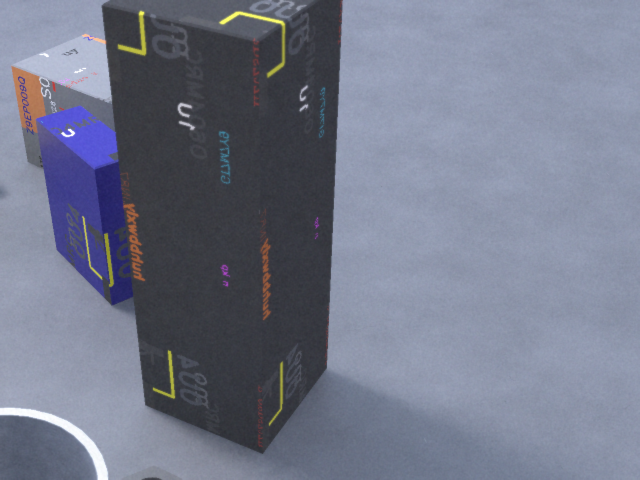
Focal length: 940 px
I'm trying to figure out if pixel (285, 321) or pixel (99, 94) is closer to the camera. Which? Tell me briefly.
That's pixel (285, 321).

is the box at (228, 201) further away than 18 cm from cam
Yes.

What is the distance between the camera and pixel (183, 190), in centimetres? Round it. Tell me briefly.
Close to 37 cm.

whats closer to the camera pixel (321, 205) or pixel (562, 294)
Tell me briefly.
Pixel (321, 205), I think.

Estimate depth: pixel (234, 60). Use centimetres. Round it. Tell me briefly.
32 cm from the camera.

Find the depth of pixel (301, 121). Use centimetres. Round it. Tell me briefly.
36 cm.

